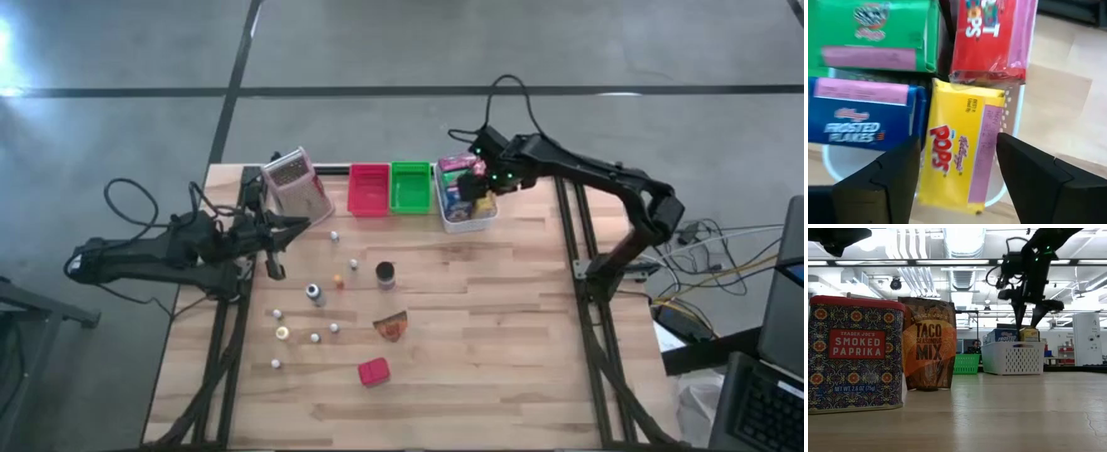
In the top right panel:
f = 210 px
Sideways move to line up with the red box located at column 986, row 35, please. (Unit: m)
The horizontal offset in the image from the tool tip to the red box located at column 986, row 35 is 0.012 m right.
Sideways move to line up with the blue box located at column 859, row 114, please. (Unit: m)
The horizontal offset in the image from the tool tip to the blue box located at column 859, row 114 is 0.057 m left.
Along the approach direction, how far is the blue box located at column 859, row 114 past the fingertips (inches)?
To be level with the blue box located at column 859, row 114, the gripper must still advance 0.4 in.
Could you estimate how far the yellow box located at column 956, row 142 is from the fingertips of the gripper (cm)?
The distance separating the yellow box located at column 956, row 142 from the fingertips is 0.5 cm.
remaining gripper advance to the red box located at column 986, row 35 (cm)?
Looking down the gripper's axis, the fingertips are behind the red box located at column 986, row 35 by 2.3 cm.
